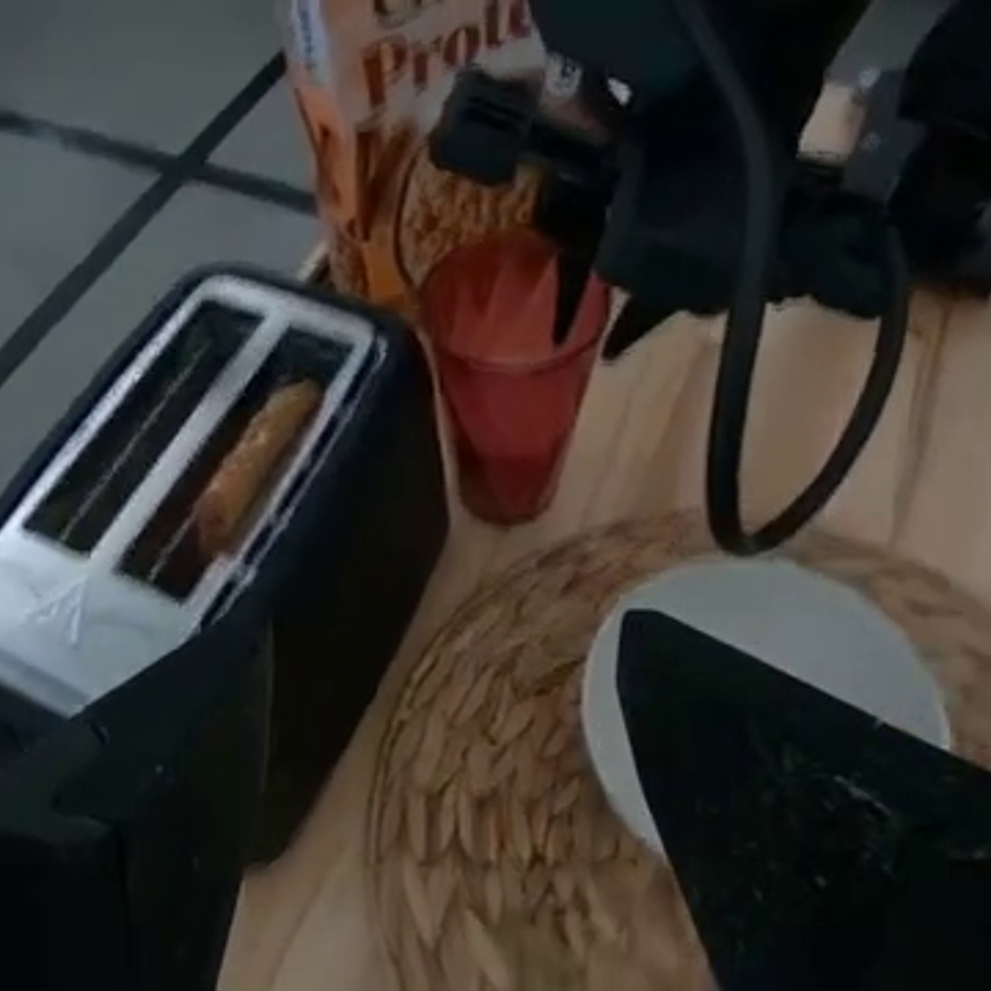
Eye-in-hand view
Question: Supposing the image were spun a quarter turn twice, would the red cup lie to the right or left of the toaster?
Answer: left

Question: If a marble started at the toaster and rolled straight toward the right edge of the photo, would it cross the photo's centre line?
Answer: yes

